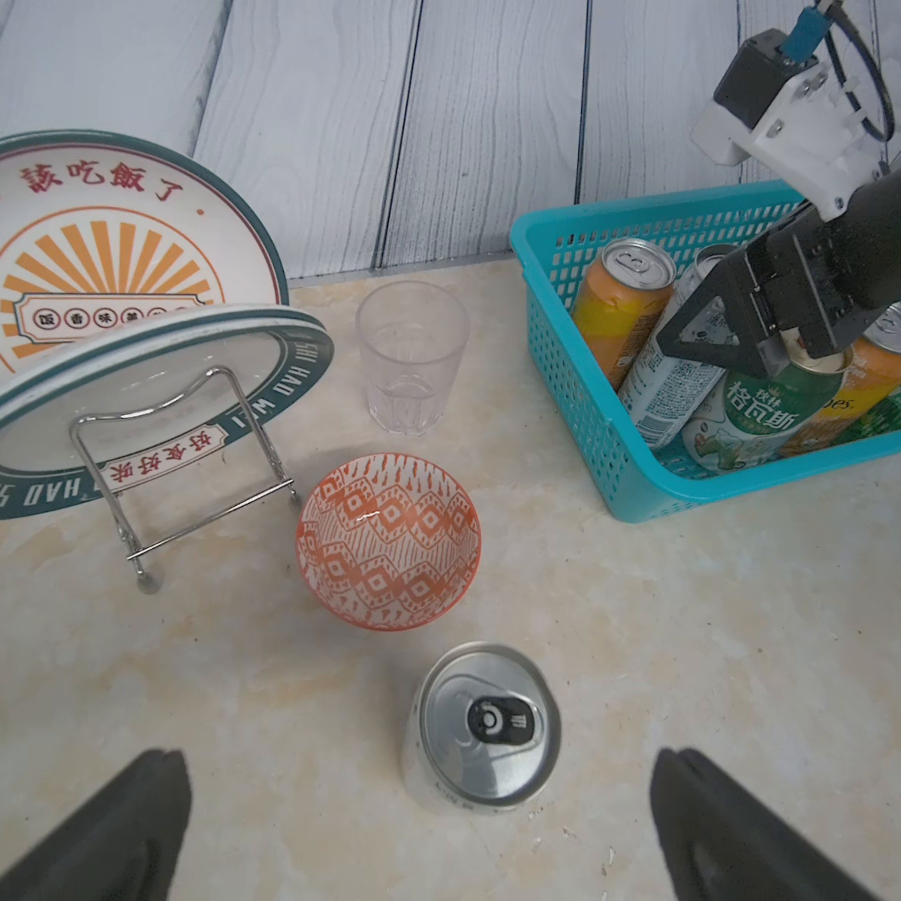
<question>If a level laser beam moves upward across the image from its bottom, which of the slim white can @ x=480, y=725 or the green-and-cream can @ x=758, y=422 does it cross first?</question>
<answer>the slim white can</answer>
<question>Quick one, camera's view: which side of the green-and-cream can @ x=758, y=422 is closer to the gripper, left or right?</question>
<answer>left</answer>
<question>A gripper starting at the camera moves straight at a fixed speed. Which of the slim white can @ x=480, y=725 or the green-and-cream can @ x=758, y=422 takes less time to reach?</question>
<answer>the slim white can</answer>
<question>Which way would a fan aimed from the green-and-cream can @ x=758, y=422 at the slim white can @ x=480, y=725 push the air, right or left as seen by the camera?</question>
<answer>left</answer>
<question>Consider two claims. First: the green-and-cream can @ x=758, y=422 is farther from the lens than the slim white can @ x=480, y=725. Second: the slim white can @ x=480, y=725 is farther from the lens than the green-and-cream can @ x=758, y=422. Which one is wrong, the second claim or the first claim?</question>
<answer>the second claim</answer>
